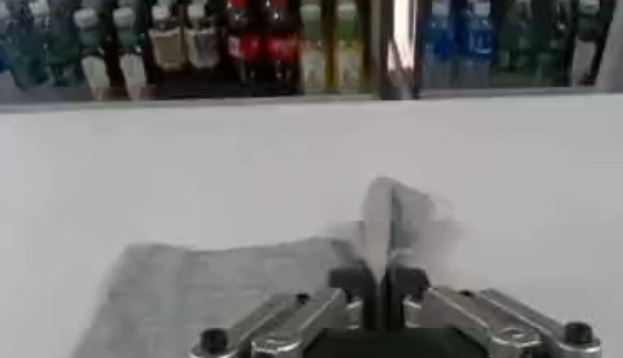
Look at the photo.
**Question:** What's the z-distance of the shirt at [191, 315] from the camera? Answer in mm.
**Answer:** 217 millimetres

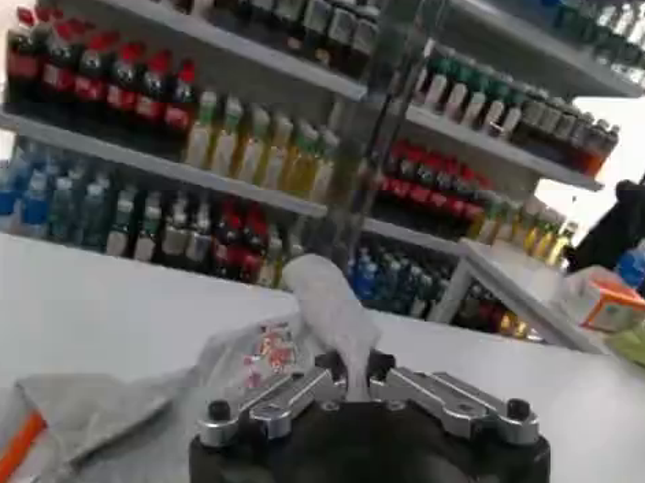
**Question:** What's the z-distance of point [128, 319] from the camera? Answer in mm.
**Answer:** 422 millimetres

